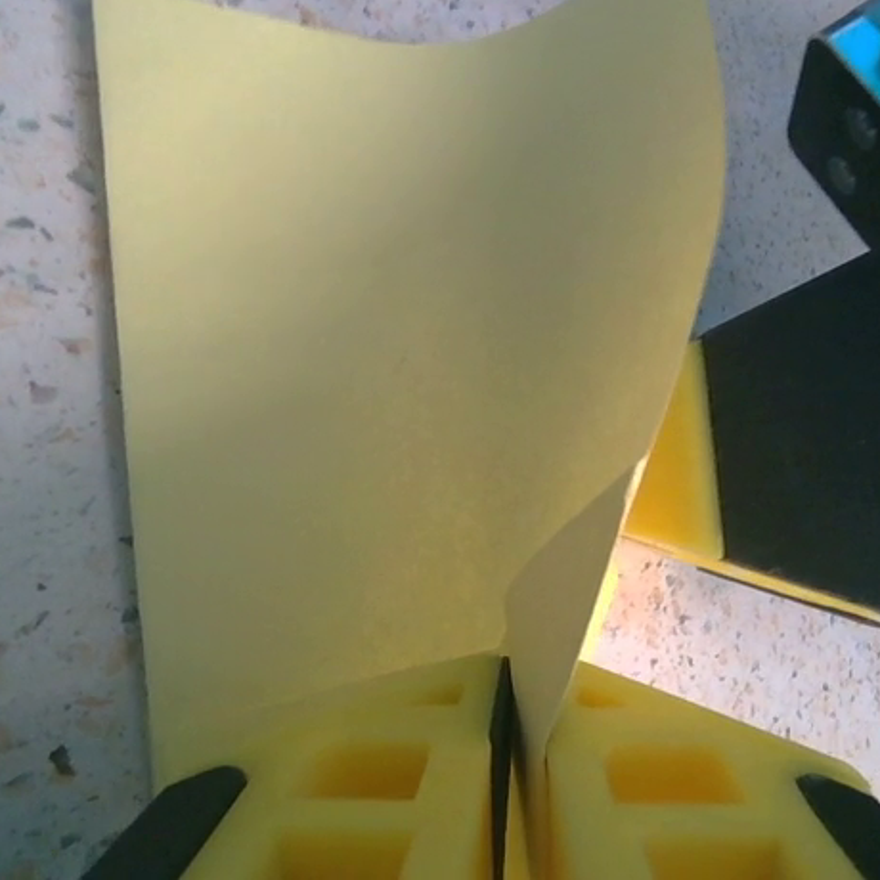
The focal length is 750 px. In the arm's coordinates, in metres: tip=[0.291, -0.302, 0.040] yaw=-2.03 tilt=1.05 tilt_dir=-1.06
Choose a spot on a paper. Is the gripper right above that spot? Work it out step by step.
Paper: at (410, 268)
Going straight down, the gripper lands at: (384, 688)
Offset right in the image: about -0.001 m
Offset up in the image: about 0.071 m
Image right, in the arm's axes = (cos(yaw), sin(yaw)) = (cos(-2.03), sin(-2.03)) = (-0.443, -0.896)
Image up, in the arm's axes = (-sin(yaw), cos(yaw)) = (0.896, -0.443)
Move = offset right * image right + offset up * image up = -0.001 * (-0.443, -0.896) + 0.071 * (0.896, -0.443) = (0.064, -0.031) m
New position = tip + move = (0.291, -0.302) + (0.064, -0.031) = (0.355, -0.333) m
Length of the move = sqrt(0.064^2 + (-0.031)^2) = 0.071 m
Lined up (within 0.02 m)? 0.071 >= 0.02, so no
